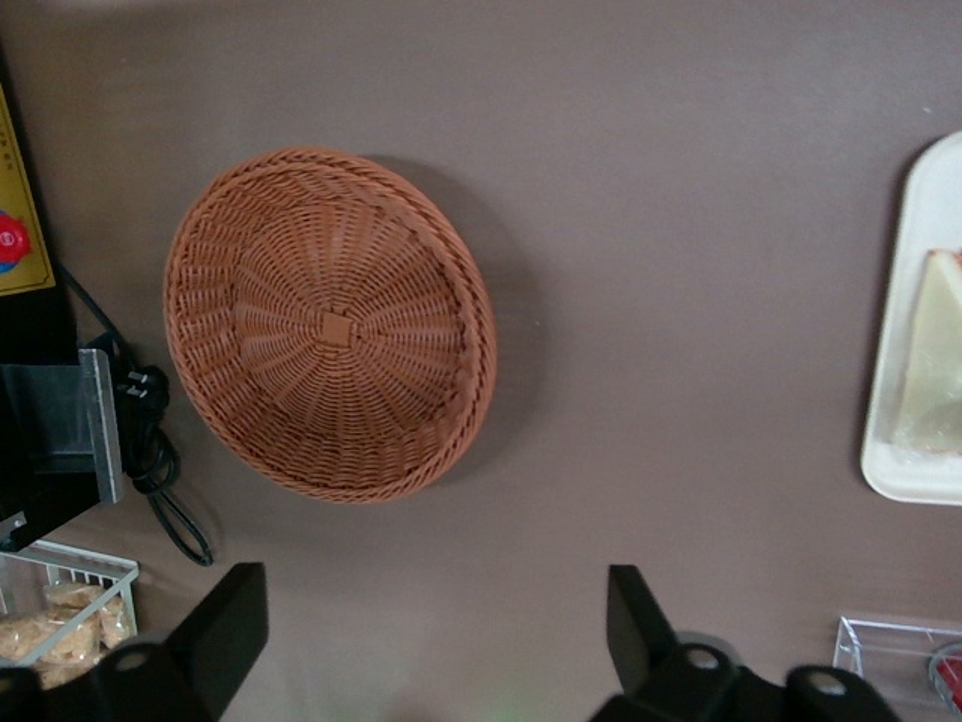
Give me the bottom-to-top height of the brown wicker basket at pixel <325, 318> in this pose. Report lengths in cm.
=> roughly 6.0 cm
